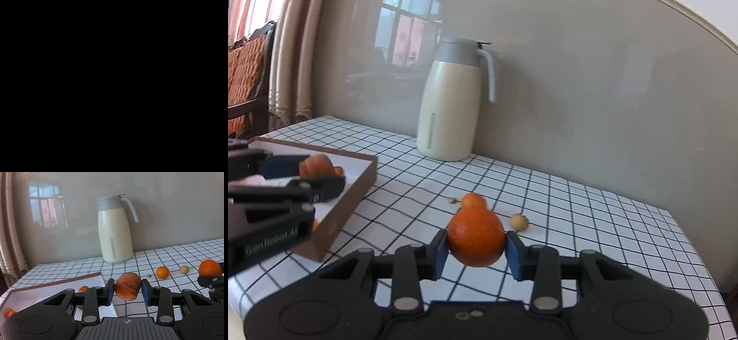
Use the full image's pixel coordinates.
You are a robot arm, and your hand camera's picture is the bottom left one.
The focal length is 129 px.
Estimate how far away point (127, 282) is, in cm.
14.0
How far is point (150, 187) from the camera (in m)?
0.554
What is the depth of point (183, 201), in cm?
57.4
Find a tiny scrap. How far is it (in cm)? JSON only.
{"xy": [148, 275], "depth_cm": 40.3}
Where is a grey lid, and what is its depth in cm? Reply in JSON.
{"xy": [109, 203], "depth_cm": 47.0}
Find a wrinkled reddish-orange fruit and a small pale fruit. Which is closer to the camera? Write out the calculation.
Wrinkled reddish-orange fruit: at (128, 285), depth ≈ 13.7 cm
Small pale fruit: at (184, 270), depth ≈ 36.8 cm
Comparison: 13.7 < 36.8
Answer: wrinkled reddish-orange fruit
